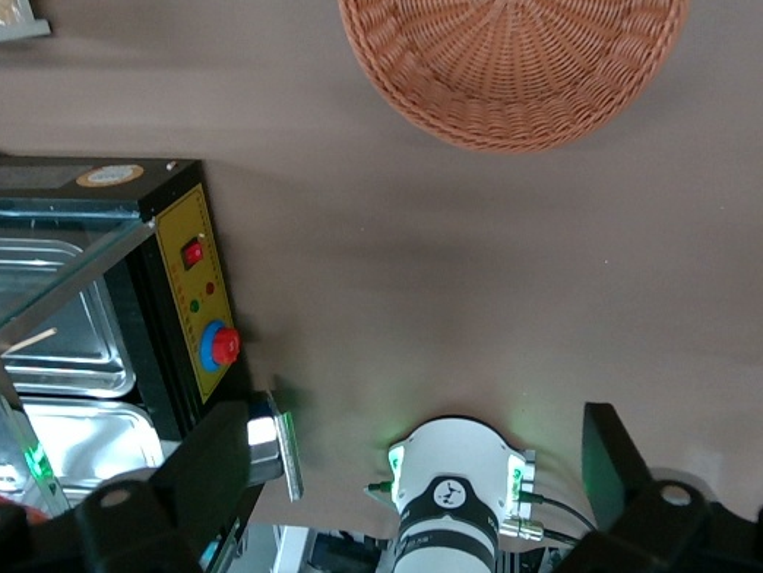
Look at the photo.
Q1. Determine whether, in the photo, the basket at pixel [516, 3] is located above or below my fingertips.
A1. above

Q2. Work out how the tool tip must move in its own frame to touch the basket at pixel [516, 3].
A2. 6.3 cm to the right, 19.7 cm up and 39.0 cm forward

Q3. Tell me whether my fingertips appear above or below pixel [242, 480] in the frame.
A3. above

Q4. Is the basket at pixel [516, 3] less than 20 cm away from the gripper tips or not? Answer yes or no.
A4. no

